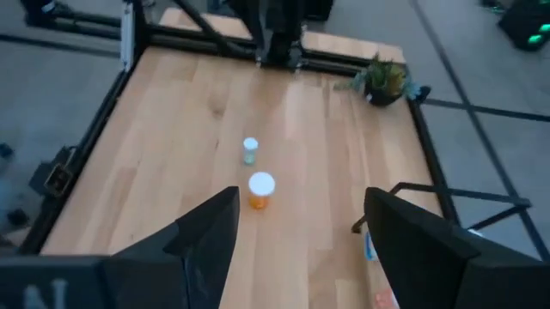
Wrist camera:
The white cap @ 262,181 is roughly 4.4 cm across.
